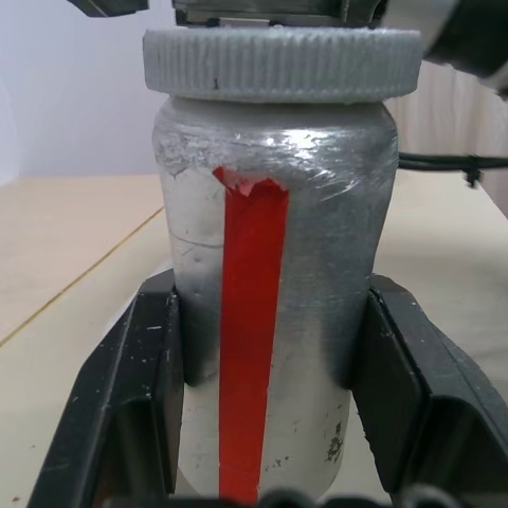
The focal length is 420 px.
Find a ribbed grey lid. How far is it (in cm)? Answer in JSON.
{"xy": [283, 62], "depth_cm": 5.6}
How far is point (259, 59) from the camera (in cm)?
5.6
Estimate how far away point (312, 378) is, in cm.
7.7
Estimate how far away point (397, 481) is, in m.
0.068
